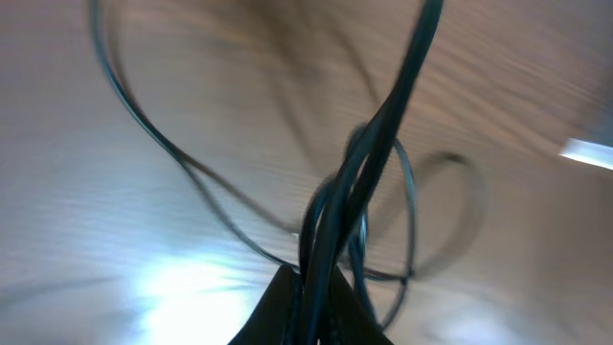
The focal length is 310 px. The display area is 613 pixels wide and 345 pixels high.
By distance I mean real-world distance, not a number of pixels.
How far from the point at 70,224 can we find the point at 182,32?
0.154 meters

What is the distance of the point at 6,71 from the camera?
18.5cm

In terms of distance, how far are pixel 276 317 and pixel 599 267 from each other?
1.879 feet

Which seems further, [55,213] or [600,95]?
[600,95]

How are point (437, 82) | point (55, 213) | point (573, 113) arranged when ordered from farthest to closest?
1. point (573, 113)
2. point (437, 82)
3. point (55, 213)

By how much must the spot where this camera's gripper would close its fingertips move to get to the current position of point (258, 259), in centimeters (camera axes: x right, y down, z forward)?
(-4.2, 3.9, 16.9)

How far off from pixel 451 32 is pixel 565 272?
365 mm

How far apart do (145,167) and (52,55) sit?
86 millimetres

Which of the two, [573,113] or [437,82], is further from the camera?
[573,113]

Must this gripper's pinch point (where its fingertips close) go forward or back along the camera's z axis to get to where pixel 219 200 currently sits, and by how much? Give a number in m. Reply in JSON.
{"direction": "forward", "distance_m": 0.148}

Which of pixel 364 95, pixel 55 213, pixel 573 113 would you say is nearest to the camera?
pixel 55 213

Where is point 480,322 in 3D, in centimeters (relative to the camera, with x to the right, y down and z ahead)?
(21.0, 18.3, 37.7)

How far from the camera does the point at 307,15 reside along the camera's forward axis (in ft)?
0.776

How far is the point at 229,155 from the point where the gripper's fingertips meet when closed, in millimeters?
162

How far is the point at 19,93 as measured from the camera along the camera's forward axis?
0.189m

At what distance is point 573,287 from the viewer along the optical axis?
0.427m

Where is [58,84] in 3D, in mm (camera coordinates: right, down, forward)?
(-158, -56, 195)

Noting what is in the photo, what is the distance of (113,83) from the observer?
20.4 centimetres

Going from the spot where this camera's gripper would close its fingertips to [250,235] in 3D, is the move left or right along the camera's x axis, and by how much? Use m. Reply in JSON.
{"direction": "left", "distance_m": 0.047}

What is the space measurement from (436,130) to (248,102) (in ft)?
0.589

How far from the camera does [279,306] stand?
0.066 m

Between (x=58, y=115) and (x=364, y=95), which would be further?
(x=364, y=95)

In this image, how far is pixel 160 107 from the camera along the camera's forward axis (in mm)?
216

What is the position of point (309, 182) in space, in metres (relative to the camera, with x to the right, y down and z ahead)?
(0.001, 0.008, 0.265)

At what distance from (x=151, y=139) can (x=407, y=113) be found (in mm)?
213

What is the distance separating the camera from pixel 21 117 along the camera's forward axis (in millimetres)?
192

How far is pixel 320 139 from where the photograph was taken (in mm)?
260
